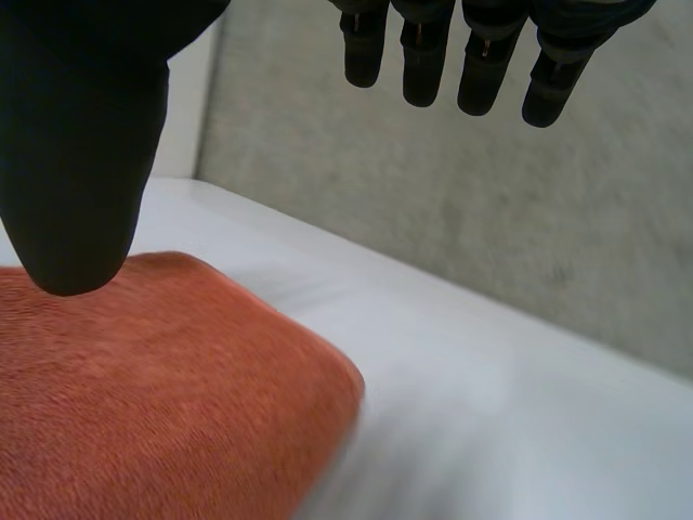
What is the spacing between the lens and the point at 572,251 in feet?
1.97

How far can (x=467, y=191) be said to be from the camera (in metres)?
0.67

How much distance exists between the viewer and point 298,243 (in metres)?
0.68

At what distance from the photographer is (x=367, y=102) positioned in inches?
29.25

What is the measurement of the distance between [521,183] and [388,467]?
49.7 cm

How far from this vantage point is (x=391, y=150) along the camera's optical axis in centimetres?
73.0

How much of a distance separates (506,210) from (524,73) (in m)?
0.20

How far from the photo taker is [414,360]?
0.40 m

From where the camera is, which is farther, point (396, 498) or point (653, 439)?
point (653, 439)

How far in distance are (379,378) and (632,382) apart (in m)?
0.34

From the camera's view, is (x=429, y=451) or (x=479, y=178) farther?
(x=479, y=178)

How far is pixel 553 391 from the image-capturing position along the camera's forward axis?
1.355 feet

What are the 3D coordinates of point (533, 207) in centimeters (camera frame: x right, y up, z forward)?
(27.9, 7.2, 62.2)

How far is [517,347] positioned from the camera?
0.50 metres

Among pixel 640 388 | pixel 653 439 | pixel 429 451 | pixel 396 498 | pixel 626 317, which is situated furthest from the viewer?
pixel 626 317

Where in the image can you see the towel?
[153,402]

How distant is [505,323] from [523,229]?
0.501 feet

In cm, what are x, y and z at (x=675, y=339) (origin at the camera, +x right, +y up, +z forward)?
(43.2, -10.8, 54.9)
